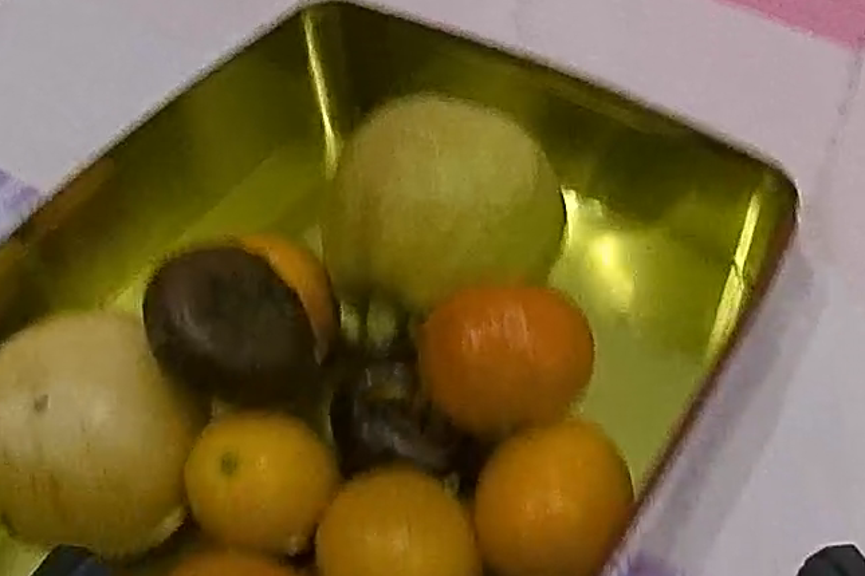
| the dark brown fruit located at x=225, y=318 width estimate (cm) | 3.8 |
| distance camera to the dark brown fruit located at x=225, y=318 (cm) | 17.6 |
